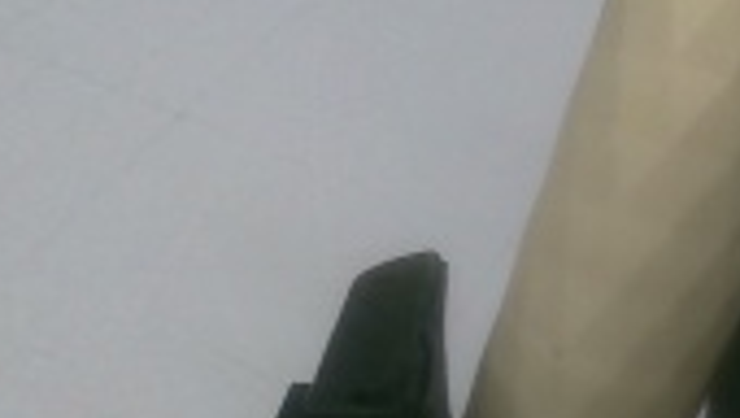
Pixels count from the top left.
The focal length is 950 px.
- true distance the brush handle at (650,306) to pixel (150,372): 18.6 centimetres.
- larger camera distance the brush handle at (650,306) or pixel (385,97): Pixel (385,97).
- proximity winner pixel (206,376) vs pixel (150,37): Pixel (206,376).
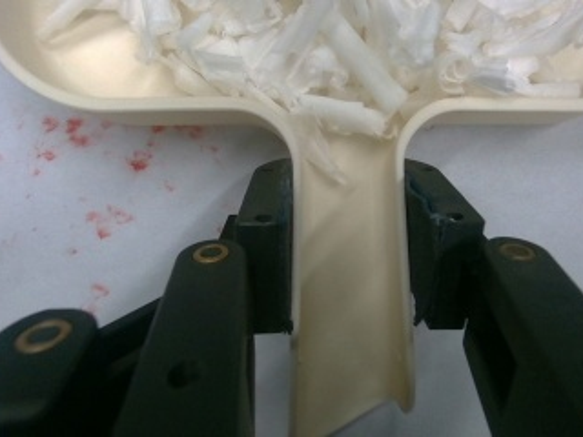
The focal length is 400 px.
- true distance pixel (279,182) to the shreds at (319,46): 3.6 centimetres.
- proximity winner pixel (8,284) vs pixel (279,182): Pixel (279,182).
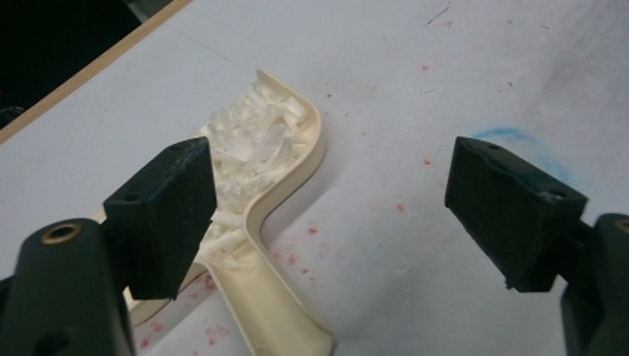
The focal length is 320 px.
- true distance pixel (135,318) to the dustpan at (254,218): 7.9 centimetres.
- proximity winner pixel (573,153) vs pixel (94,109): Pixel (573,153).
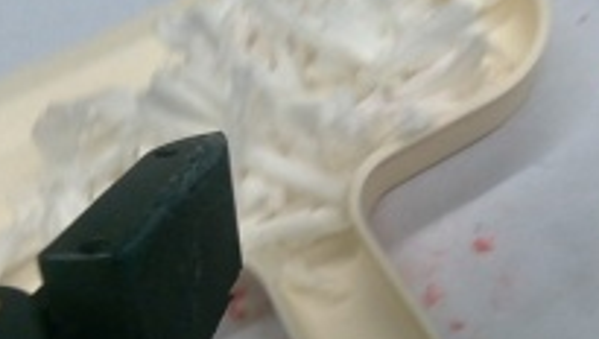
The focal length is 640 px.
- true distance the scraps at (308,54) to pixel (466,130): 4.3 centimetres.
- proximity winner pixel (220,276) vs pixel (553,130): Pixel (220,276).
